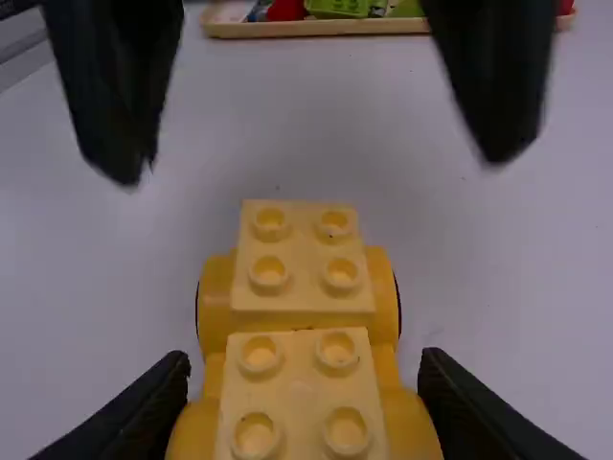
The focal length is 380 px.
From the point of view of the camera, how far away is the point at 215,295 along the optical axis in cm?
9.4

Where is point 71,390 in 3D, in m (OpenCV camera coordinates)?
(-0.075, 0.050, 0.118)

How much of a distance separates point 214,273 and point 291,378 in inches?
1.45

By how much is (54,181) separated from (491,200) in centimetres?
22.7

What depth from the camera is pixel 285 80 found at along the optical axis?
0.29m

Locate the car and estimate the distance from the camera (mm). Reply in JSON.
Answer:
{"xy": [302, 382], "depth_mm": 77}

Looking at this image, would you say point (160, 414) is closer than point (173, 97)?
Yes

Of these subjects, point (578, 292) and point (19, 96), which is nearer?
point (578, 292)

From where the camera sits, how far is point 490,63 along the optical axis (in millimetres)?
65

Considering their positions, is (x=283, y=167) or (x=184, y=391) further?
(x=283, y=167)

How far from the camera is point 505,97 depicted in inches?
2.56

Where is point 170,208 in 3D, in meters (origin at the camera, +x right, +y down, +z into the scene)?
(-0.066, -0.013, 0.182)

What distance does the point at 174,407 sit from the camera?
65 millimetres

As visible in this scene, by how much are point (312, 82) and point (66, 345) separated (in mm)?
237

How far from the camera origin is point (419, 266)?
0.496 feet

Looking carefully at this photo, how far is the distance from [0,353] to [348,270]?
125mm

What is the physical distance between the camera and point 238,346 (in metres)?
0.08

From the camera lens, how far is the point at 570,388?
11.4 cm
